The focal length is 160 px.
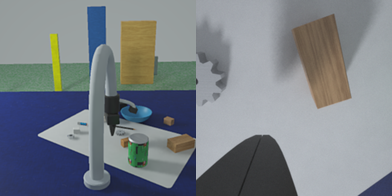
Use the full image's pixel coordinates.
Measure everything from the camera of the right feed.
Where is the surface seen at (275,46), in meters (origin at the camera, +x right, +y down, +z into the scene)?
(-0.015, -0.043, 0.131)

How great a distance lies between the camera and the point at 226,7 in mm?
119

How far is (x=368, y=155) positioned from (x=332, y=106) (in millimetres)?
79

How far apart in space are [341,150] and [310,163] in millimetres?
38

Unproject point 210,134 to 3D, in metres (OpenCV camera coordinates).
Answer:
(-0.085, 0.037, 0.159)

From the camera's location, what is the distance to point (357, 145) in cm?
17.4

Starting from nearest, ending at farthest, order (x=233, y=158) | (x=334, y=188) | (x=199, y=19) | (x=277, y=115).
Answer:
(x=233, y=158) < (x=199, y=19) < (x=277, y=115) < (x=334, y=188)

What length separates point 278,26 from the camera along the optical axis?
126 mm

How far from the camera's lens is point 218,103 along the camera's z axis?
0.15 meters

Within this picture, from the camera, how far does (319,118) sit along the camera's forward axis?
15.9cm

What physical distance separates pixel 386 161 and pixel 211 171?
0.19 m

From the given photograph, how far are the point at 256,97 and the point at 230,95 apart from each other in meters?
0.02

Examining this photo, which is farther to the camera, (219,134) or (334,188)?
(334,188)

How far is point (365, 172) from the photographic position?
19.0 cm

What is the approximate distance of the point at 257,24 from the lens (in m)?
0.12

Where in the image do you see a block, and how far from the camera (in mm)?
(322, 60), 108 mm

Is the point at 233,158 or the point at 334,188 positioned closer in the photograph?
the point at 233,158

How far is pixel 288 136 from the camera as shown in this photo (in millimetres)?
165

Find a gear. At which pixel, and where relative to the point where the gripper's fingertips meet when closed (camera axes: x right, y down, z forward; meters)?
(198, 71), offset (-0.049, -0.056, -0.012)
